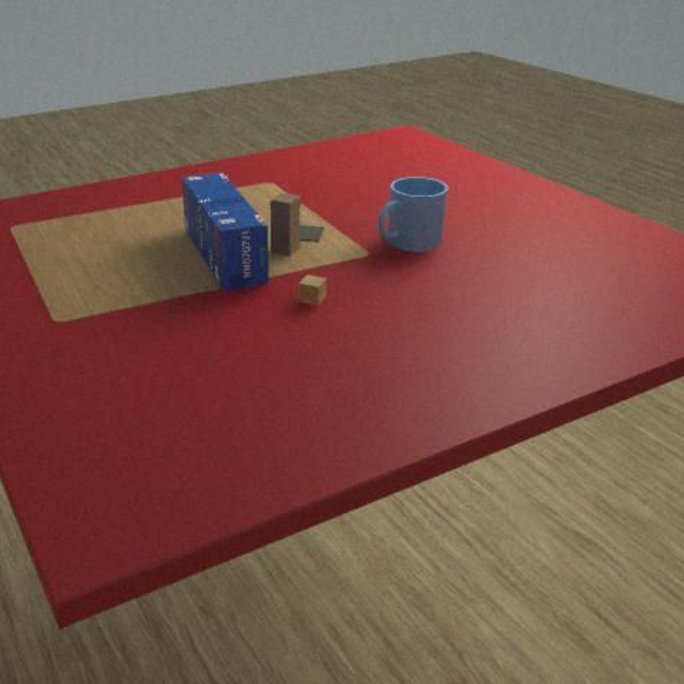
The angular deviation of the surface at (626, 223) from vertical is 90 deg.
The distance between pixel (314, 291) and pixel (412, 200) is 8.4 in.
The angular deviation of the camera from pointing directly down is 59 deg.
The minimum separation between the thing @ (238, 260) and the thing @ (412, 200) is 6.6 in.
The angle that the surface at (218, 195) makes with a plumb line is 90 deg.
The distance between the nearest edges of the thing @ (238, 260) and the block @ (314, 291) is 2.1 in.
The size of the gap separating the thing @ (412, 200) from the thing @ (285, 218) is 4.1 in.
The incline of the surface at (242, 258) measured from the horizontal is 90 deg.
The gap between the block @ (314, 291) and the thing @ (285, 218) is 4.1 in.
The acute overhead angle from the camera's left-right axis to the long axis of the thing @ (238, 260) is 67 deg.
